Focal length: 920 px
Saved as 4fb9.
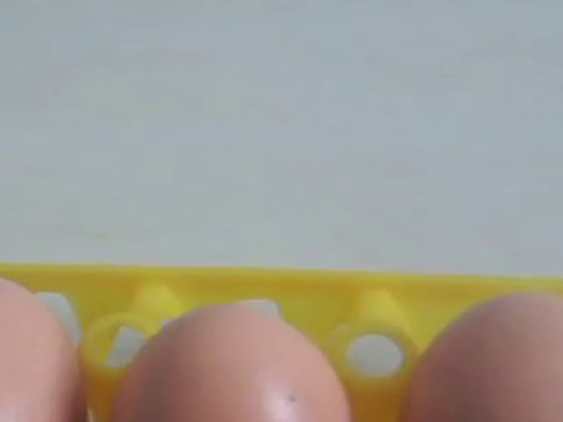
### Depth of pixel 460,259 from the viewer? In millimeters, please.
242

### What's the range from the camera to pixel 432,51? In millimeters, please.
289

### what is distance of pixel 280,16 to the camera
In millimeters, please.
302

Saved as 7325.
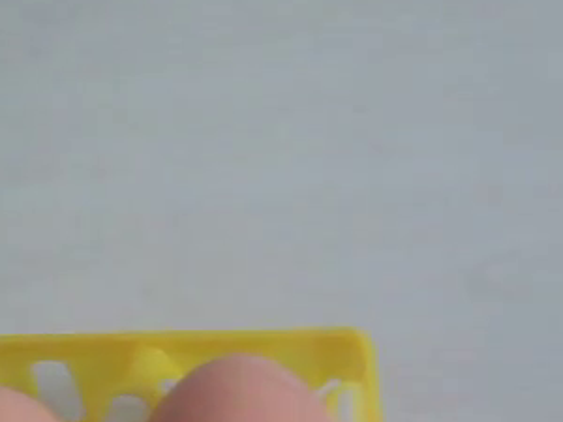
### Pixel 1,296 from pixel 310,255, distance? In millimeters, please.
89

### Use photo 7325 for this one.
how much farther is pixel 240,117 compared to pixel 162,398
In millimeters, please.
136

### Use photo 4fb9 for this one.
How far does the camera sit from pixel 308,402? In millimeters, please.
139

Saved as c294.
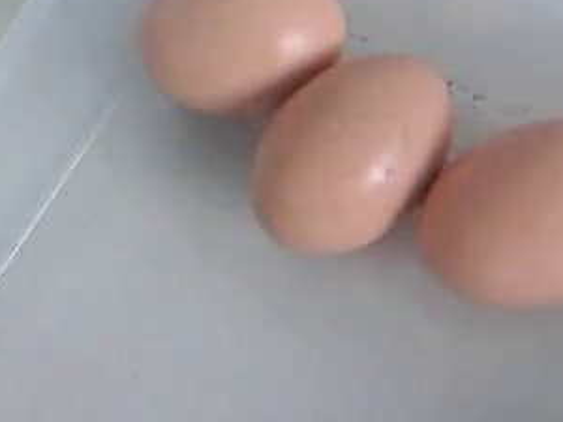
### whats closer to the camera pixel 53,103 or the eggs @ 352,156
eggs @ 352,156

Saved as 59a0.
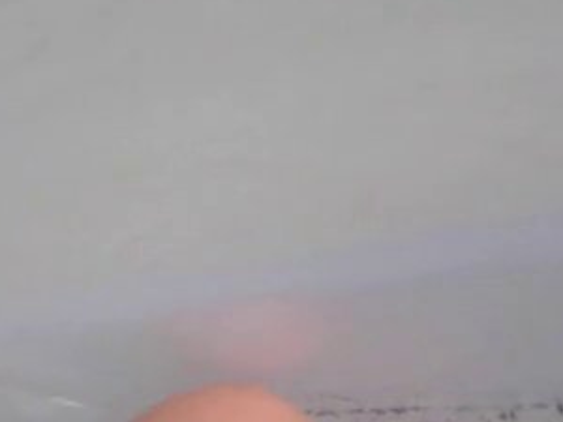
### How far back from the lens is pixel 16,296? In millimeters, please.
263

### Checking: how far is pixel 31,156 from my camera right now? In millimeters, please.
290

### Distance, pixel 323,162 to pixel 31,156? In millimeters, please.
112

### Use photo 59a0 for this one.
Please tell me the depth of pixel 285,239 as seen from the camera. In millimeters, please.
218

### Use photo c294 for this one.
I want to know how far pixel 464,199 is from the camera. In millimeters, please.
217

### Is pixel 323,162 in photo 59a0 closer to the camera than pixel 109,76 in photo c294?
yes

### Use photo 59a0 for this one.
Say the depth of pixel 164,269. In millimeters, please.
235

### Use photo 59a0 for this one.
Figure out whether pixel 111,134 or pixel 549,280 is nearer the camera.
pixel 549,280

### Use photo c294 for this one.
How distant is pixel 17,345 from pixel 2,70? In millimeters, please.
93

